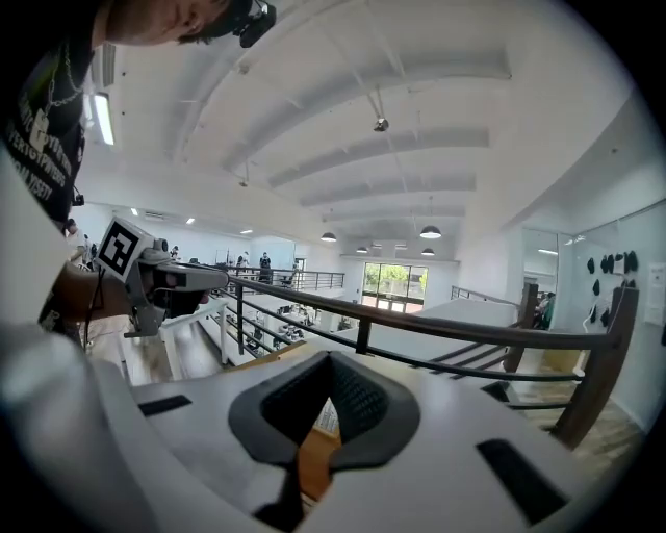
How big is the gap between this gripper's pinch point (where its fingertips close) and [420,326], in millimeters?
709

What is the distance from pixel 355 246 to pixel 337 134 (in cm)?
461.2

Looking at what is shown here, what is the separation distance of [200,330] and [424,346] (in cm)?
338.2

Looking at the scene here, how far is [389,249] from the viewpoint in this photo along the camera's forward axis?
20.451 feet

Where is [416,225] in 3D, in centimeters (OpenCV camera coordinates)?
(319.5, -178.8, 541.0)

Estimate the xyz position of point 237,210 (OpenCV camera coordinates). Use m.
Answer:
(-2.673, -1.755, 3.917)

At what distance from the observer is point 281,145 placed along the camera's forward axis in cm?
274.9

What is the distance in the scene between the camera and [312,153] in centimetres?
308.3

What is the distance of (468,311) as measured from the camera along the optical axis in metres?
1.586

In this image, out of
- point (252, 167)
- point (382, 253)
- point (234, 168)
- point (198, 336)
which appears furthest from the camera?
point (382, 253)

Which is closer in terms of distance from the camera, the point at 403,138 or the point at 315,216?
the point at 403,138

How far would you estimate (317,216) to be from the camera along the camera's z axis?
5.997m

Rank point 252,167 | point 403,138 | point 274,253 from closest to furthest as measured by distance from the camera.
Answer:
1. point 403,138
2. point 252,167
3. point 274,253

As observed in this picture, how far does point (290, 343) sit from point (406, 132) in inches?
143.16

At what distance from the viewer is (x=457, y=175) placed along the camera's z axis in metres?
2.839

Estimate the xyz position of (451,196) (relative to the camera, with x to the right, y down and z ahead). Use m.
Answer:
(3.338, -2.148, 3.557)

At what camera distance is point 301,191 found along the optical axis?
4818mm

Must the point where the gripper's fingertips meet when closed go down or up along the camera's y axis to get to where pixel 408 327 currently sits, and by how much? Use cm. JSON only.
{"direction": "down", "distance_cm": 20.5}

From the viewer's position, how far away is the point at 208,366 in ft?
4.399

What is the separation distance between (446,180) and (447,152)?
3.617ft

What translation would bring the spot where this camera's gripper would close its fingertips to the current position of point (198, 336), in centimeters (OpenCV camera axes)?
(-202.0, 91.8, 176.0)

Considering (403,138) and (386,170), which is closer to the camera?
(403,138)

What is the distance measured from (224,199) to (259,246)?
234.1 centimetres

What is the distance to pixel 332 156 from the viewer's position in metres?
3.180

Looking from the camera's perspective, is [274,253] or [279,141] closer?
[279,141]

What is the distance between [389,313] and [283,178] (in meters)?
4.735

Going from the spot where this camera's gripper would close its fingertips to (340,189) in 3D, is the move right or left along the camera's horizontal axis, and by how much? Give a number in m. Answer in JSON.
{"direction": "right", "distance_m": 0.280}
